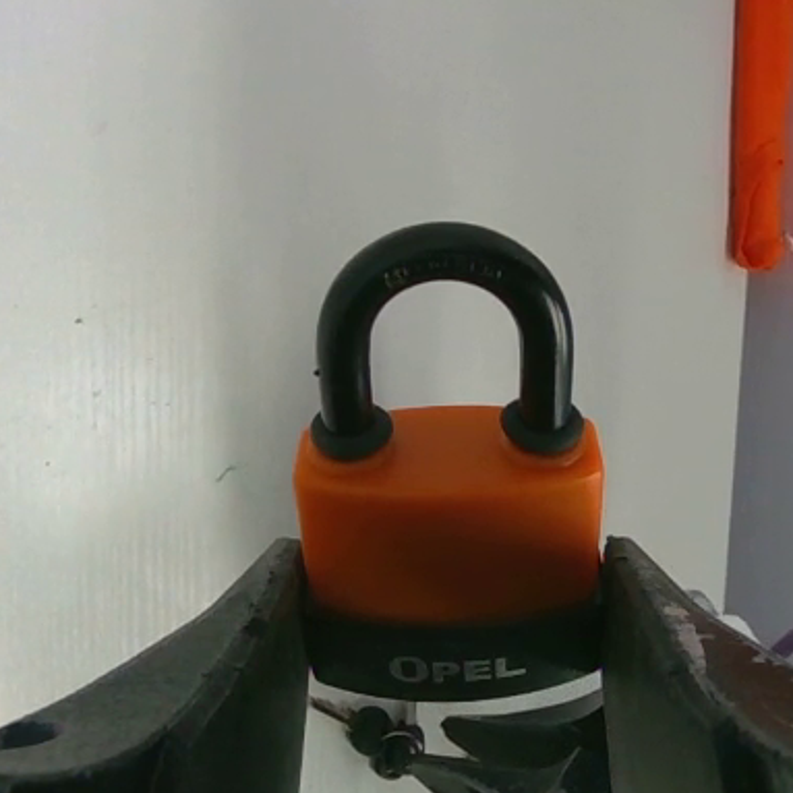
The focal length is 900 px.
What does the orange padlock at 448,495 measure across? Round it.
4 centimeters
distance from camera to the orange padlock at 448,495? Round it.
12 centimeters
